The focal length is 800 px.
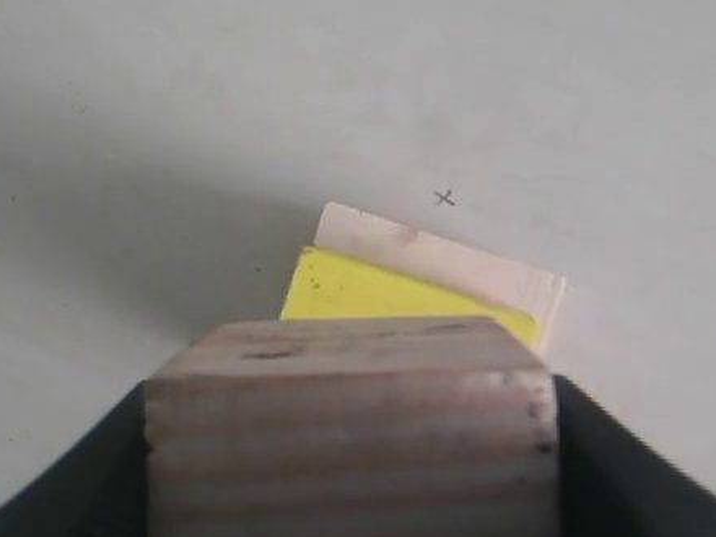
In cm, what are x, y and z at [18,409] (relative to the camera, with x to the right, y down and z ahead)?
(-15.0, 6.2, 35.8)

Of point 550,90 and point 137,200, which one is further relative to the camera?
point 137,200

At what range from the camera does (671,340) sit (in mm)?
321

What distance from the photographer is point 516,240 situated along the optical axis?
331 millimetres

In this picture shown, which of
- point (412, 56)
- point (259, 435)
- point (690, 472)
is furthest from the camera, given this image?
point (412, 56)

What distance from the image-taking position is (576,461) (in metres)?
0.093

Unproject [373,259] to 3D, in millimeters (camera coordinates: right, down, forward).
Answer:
(5, -3, 259)

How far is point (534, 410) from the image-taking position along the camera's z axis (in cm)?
9.5

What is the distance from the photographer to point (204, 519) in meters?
0.094

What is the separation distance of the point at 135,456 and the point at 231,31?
0.950 feet

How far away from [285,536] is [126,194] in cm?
29.9

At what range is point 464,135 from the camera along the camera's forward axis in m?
0.335

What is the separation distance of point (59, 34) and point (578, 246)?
0.818ft

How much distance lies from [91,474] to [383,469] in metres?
0.032

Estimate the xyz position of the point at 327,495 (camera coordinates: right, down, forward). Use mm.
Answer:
(-3, 24, 86)

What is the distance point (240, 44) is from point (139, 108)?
54 mm

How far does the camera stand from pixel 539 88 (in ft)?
1.088

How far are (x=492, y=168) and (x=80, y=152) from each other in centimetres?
18.3

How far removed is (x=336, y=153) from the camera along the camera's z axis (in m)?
0.343

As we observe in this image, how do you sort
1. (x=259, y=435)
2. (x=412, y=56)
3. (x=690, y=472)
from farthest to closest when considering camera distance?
(x=412, y=56)
(x=690, y=472)
(x=259, y=435)

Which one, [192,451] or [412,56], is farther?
[412,56]

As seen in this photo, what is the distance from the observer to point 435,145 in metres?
0.337

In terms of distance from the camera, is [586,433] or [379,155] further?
[379,155]
